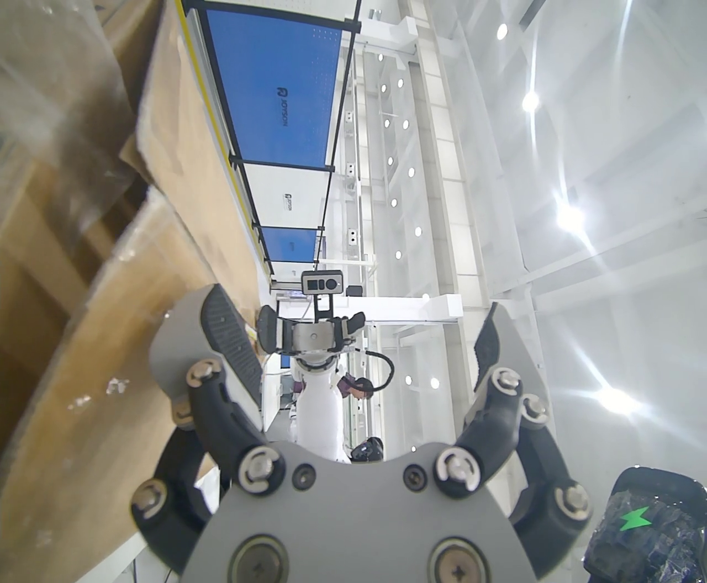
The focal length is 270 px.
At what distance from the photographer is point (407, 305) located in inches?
216.02

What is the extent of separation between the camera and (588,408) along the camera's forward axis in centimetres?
322.9

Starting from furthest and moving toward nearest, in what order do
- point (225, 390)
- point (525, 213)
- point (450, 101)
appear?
point (450, 101) → point (525, 213) → point (225, 390)

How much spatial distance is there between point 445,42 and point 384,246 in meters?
4.409

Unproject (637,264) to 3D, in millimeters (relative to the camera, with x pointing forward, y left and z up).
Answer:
(2793, -3158, 315)

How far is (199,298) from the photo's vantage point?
0.094 metres

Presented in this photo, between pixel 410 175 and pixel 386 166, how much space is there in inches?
31.48

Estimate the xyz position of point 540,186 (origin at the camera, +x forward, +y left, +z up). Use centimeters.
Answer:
(390.7, -273.8, 160.9)

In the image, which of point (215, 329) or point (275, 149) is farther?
point (275, 149)

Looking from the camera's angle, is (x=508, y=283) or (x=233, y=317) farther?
(x=508, y=283)

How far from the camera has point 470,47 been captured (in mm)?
4714

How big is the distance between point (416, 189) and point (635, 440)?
5.549 metres

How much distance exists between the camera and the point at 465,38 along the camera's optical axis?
4732 millimetres

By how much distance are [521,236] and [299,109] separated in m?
3.835

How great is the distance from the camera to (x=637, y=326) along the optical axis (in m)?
2.781

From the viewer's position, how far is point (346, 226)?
6591mm

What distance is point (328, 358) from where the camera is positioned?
40.4 cm

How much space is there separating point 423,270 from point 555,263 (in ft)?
8.326

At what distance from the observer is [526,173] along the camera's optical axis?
4089mm

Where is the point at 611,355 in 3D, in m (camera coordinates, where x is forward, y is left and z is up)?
(3.034, -3.054, -0.777)

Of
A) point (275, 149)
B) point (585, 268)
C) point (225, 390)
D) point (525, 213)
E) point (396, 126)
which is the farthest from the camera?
point (396, 126)

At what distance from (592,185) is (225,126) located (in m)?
4.408

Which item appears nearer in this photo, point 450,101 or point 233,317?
point 233,317
